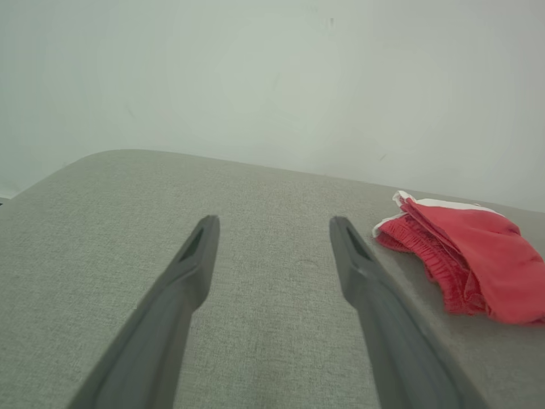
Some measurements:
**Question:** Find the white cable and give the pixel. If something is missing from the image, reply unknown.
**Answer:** unknown

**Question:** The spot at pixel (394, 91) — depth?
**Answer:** It's 586 millimetres away.

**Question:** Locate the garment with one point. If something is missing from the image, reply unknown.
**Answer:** (479, 262)

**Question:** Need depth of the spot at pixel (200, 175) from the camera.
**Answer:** The spot at pixel (200, 175) sits about 408 millimetres away.

